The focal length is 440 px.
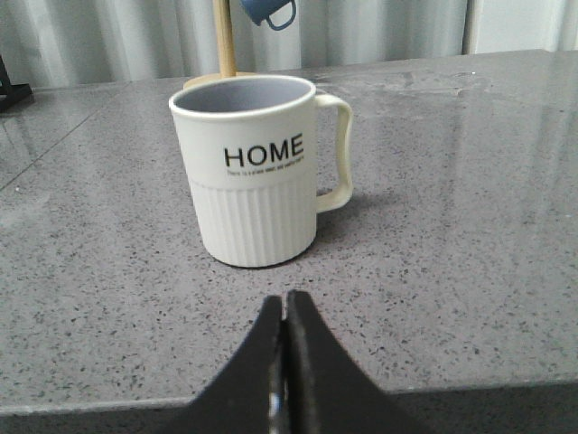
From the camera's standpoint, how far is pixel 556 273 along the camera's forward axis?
0.812 ft

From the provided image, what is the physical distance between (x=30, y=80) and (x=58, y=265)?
60.3cm

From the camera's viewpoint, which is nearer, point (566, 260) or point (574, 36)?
point (566, 260)

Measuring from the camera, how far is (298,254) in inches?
10.90

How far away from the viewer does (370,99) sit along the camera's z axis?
22.01 inches

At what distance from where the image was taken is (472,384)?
190mm

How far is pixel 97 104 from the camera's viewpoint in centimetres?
62.9

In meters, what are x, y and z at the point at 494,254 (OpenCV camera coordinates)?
(0.124, 0.028, 0.266)

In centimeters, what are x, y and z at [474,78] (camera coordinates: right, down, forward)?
(25.7, -17.5, 61.1)

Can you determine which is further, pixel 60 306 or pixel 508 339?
pixel 60 306

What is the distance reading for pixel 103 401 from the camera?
0.641ft

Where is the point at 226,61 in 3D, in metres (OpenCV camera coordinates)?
(-0.081, -0.197, 0.604)

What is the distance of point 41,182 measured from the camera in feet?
1.32

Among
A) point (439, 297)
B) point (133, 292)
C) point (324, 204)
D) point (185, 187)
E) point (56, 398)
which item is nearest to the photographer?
point (56, 398)

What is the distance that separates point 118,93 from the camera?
67.2cm

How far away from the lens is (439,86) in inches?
23.12

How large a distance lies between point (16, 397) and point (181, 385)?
2.93 inches

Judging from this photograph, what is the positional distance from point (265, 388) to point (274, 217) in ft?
0.60

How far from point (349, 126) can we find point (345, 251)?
8.0 centimetres

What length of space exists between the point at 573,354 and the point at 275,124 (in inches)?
6.83

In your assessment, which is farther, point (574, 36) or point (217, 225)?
point (574, 36)

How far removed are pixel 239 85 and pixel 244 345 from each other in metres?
0.23

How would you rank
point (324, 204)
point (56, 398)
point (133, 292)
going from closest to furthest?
1. point (56, 398)
2. point (133, 292)
3. point (324, 204)
